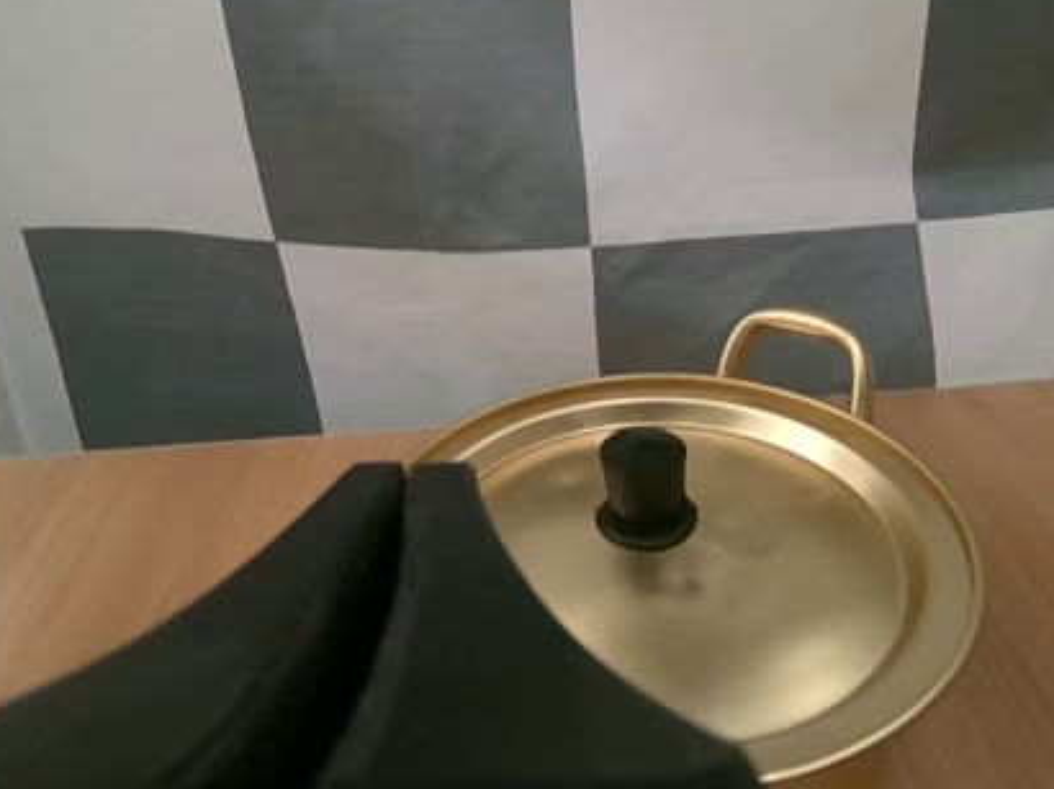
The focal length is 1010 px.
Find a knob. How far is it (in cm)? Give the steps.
Position in the image: (649, 489)
Endpoints: (645, 427), (645, 551)
Size in the image = 551 - 427 = 124 px
True size ≈ 3.3 cm
Depth = focal length × true size / size in the image = 1010 × 3.3 / 124 = 26.9 cm
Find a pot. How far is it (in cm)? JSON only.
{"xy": [782, 612], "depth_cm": 24.7}
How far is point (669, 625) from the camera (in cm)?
24.5
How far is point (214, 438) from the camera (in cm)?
56.3
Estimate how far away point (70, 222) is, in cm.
52.7
